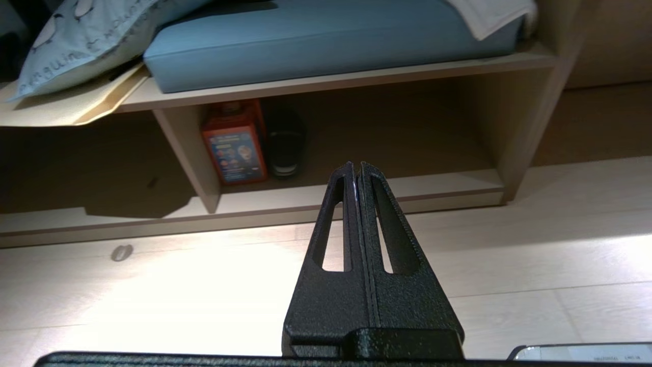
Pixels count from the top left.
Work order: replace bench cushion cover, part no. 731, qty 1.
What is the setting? An indoor space with a light wood-look floor in front of a built-in bench.
The point seen at (408,186) — depth? Tell me briefly. Looks like 91.1 cm.
Can you measure the spot at pixel (149,189) to the point seen at (408,186)? Tell me briefly. Roughly 77.1 cm in a straight line.
Which is closest to the camera between the spot at pixel (171,64) and the spot at pixel (53,206)? Tell me briefly. The spot at pixel (171,64), it seems.
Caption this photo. A black gripper points toward a low wooden bench with open compartments and a blue cushion on top.
For my depth test, please say which of the spot at pixel (149,189) and the spot at pixel (494,237) is the farther object. Tell me briefly. the spot at pixel (149,189)
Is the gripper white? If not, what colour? Black
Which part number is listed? Part no. 731
